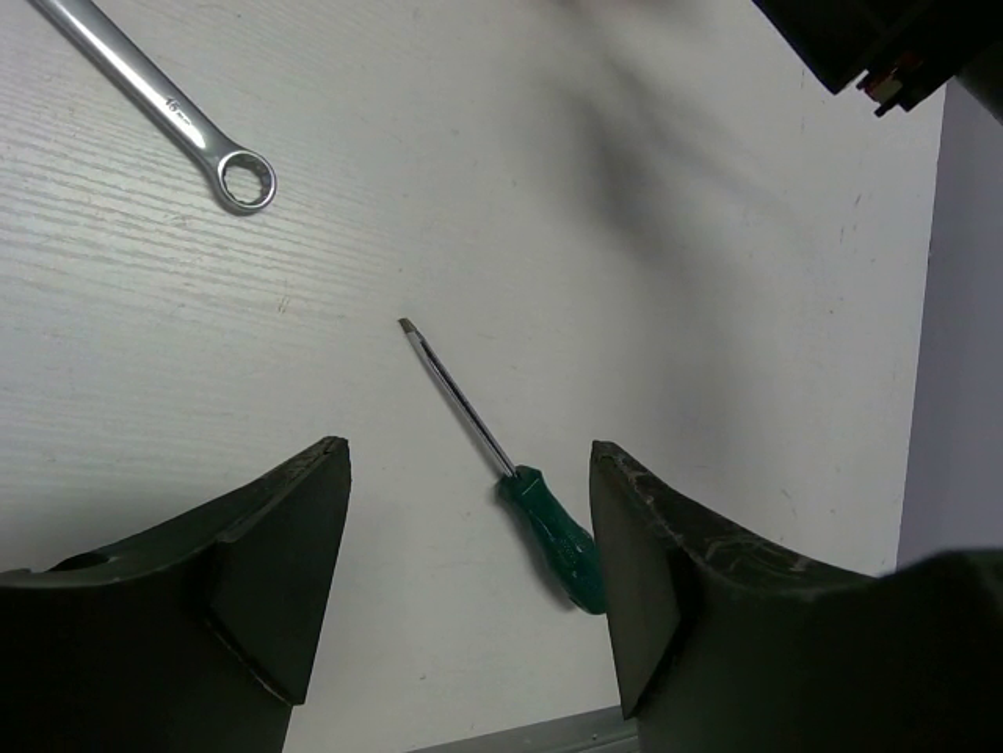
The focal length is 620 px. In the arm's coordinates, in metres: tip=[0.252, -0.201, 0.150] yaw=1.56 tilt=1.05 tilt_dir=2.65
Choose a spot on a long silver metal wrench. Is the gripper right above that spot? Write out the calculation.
Long silver metal wrench: at (99, 32)
Spot straight below the gripper: (276, 421)
Offset right in the image: about -0.063 m
Offset up in the image: about 0.138 m
Image right, in the arm's axes = (cos(yaw), sin(yaw)) = (cos(1.56), sin(1.56)) = (0.011, 1.000)
Image up, in the arm's axes = (-sin(yaw), cos(yaw)) = (-1.000, 0.011)
Move = offset right * image right + offset up * image up = -0.063 * (0.011, 1.000) + 0.138 * (-1.000, 0.011) = (-0.139, -0.061) m
New position = tip + move = (0.252, -0.201) + (-0.139, -0.061) = (0.113, -0.262) m
Length of the move = sqrt((-0.139)^2 + (-0.061)^2) = 0.152 m
Lined up (within 0.02 m)? 0.152 >= 0.02, so no
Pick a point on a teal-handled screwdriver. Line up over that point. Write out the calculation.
Teal-handled screwdriver: at (566, 542)
Spot straight below the gripper: (276, 421)
Offset right in the image: about 0.145 m
Offset up in the image: about -0.068 m
Image right, in the arm's axes = (cos(yaw), sin(yaw)) = (cos(1.56), sin(1.56)) = (0.011, 1.000)
Image up, in the arm's axes = (-sin(yaw), cos(yaw)) = (-1.000, 0.011)
Move = offset right * image right + offset up * image up = 0.145 * (0.011, 1.000) + (-0.068) * (-1.000, 0.011) = (0.070, 0.144) m
New position = tip + move = (0.252, -0.201) + (0.070, 0.144) = (0.322, -0.057) m
Length of the move = sqrt(0.070^2 + 0.144^2) = 0.160 m
Lined up already (within 0.02 m)? 0.160 >= 0.02, so no
